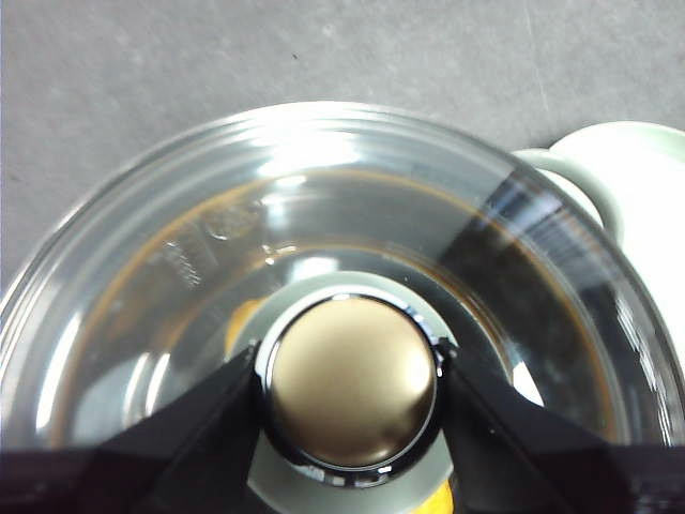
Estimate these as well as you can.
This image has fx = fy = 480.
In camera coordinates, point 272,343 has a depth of 11.0cm.
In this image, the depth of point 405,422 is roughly 10.3cm.
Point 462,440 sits 10.2cm from the camera.
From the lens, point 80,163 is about 36.0cm away.
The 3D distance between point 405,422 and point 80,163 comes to 34.8cm.
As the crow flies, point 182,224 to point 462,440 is 14.9cm.
